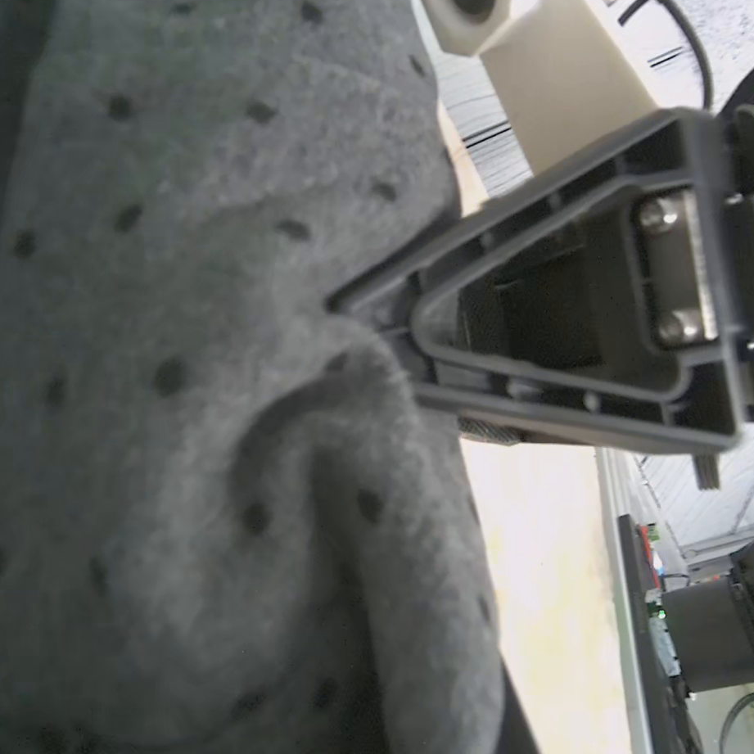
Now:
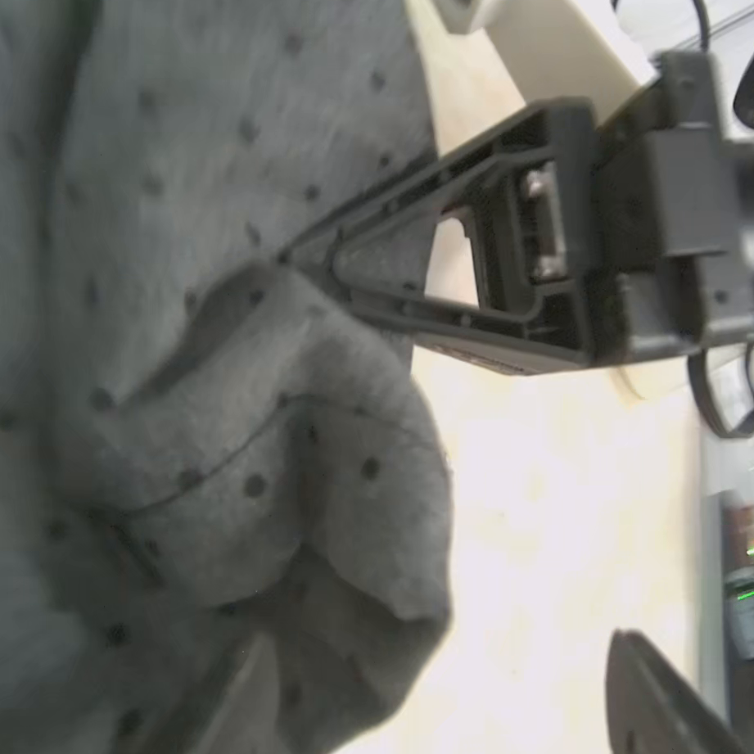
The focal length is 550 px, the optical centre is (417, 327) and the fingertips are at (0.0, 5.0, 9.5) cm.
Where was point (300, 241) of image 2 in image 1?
[351, 292]
